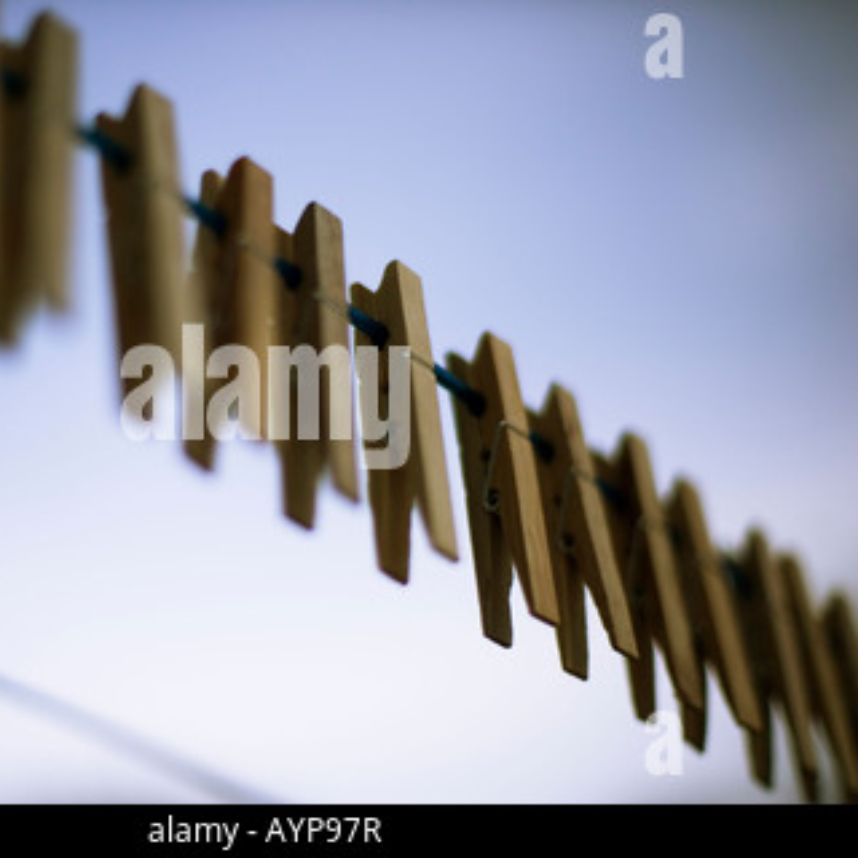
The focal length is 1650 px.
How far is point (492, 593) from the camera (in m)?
0.472
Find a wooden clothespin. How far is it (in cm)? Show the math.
Pixel: (33, 178)
Endpoints: (12, 344), (46, 14)
Span in pixels = sqrt((46 - 12)^2 + (344 - 14)^2) = 332 px
True span ≈ 7.3 cm
Distance = focal length * true span / span in pixels = 1650 * 7.3 / 332 = 36.3 cm
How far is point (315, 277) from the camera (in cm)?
44.7
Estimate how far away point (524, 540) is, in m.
0.468
